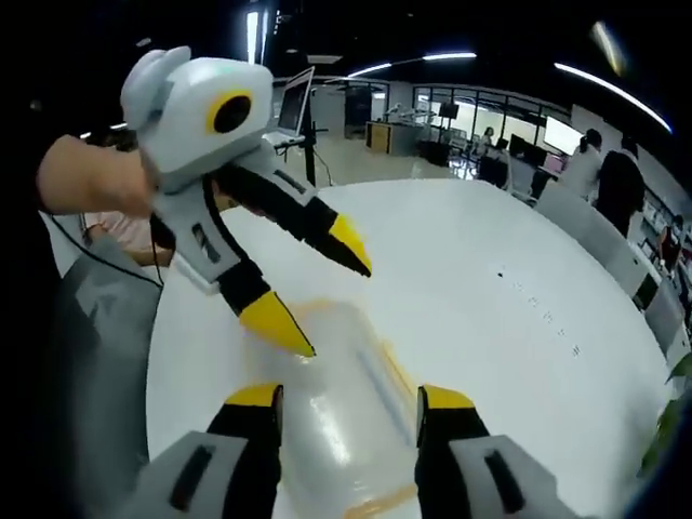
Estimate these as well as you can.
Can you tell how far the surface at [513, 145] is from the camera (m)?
2.964
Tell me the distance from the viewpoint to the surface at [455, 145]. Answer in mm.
3978
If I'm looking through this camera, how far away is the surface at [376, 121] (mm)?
4333
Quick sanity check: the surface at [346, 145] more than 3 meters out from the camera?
Yes
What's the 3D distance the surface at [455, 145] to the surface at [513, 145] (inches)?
53.4
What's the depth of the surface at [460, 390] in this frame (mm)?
208
